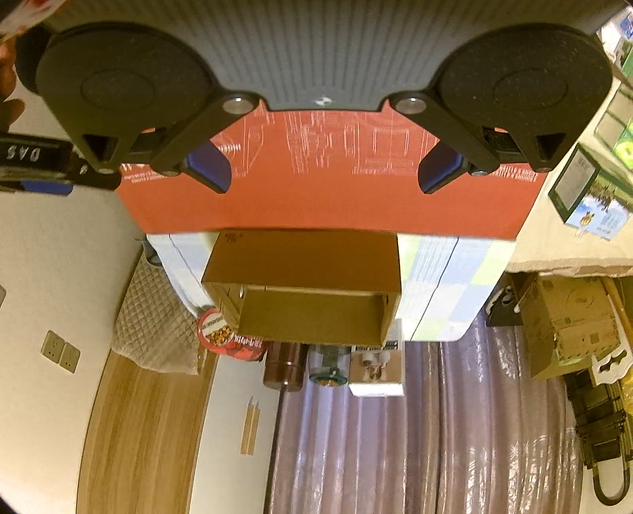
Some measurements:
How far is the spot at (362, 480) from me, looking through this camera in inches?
Roughly 47.1 inches
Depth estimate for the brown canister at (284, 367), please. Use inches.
Roughly 28.6 inches
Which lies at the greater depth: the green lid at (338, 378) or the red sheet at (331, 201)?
The green lid
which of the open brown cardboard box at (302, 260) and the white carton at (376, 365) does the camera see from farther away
The white carton
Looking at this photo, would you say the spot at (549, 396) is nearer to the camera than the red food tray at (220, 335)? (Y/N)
N
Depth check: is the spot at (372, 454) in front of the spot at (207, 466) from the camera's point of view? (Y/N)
N
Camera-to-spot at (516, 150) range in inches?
Roughly 3.0 inches
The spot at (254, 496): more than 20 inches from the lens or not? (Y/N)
Y
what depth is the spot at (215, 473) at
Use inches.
Roughly 29.5 inches
